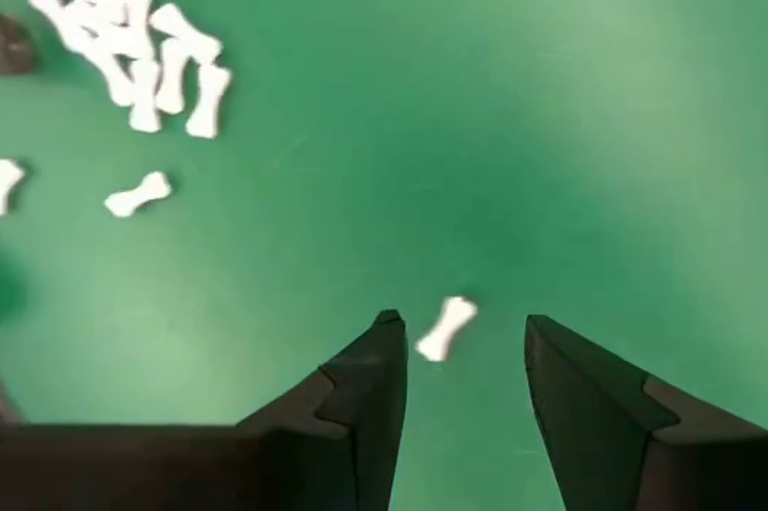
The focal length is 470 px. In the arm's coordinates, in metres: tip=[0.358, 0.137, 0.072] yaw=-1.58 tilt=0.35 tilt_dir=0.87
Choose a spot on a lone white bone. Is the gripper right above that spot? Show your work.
Lone white bone: at (448, 328)
Going straight down, the gripper lands at: (502, 277)
Gap right in the image ≈ -0.020 m
Gap up in the image ≈ -0.020 m
Image right, in the arm's axes = (cos(yaw), sin(yaw)) = (cos(-1.58), sin(-1.58)) = (-0.009, -1.000)
Image up, in the arm's axes = (-sin(yaw), cos(yaw)) = (1.000, -0.009)
Move = gap right × image right + gap up × image up = -0.020 × (-0.009, -1.000) + (-0.020) × (1.000, -0.009) = (-0.020, 0.020) m
Target = tip + move = (0.358, 0.137) + (-0.020, 0.020) = (0.338, 0.157) m
Distance to move = √((-0.020)² + 0.020²) = 0.028 m
Lined up (within 0.02 m)? 0.028 ≥ 0.02, so no
